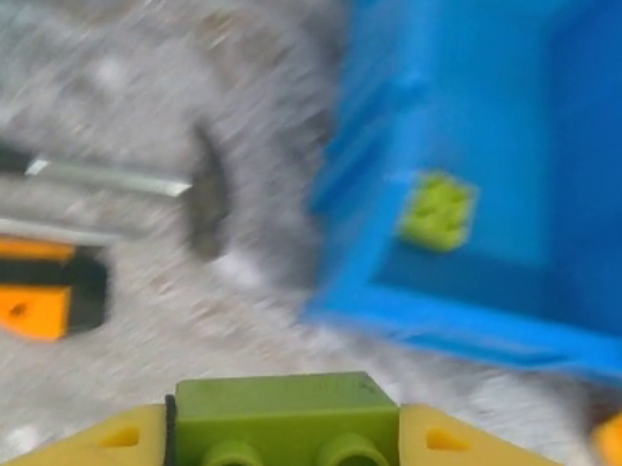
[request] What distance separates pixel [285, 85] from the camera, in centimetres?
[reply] 33.9 cm
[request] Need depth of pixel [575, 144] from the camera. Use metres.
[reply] 0.352 m
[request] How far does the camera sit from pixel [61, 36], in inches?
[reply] 12.1 in
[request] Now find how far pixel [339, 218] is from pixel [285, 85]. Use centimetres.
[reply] 9.8 cm
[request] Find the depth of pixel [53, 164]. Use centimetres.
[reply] 28.1 cm
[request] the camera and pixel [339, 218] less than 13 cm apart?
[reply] nope
